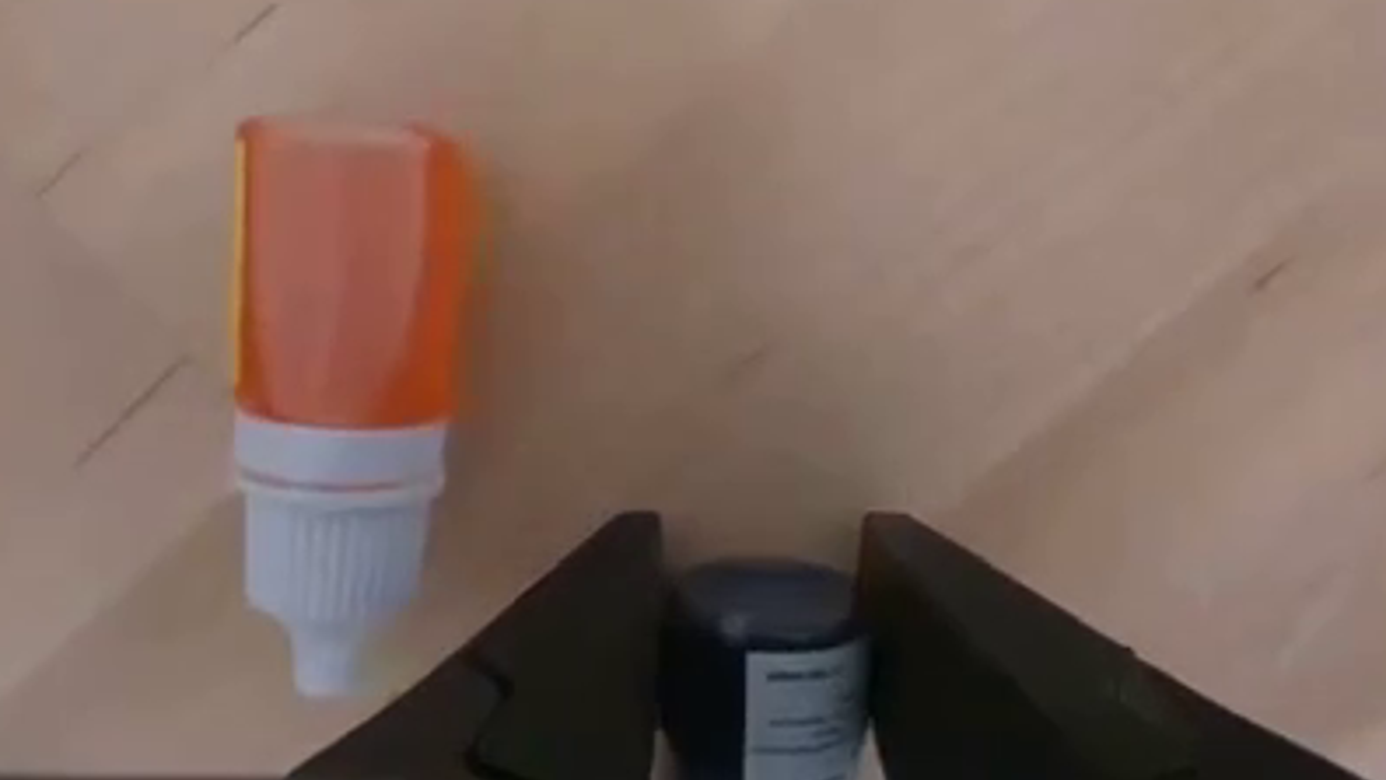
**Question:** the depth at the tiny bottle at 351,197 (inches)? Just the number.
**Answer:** 3.1

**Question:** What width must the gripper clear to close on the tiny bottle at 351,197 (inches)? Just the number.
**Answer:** 0.6

